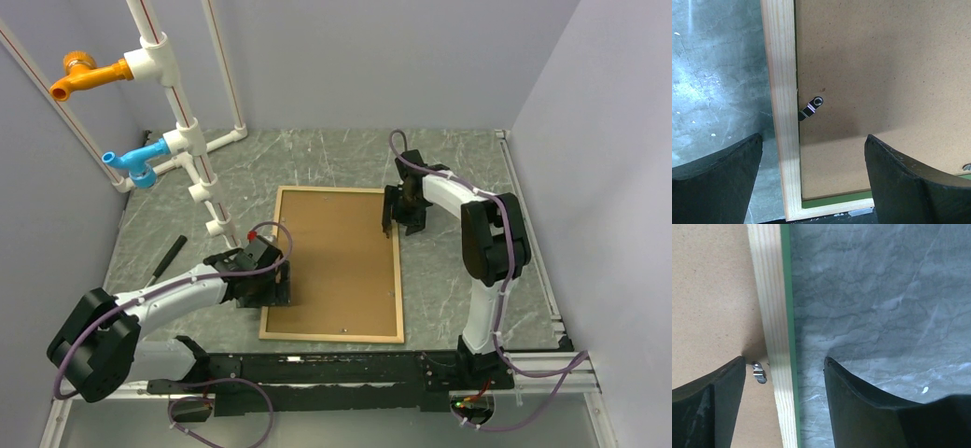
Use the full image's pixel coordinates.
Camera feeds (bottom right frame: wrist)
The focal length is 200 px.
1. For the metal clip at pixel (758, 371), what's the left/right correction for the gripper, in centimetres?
left: 2.1 cm
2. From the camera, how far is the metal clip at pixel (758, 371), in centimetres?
16.3 cm
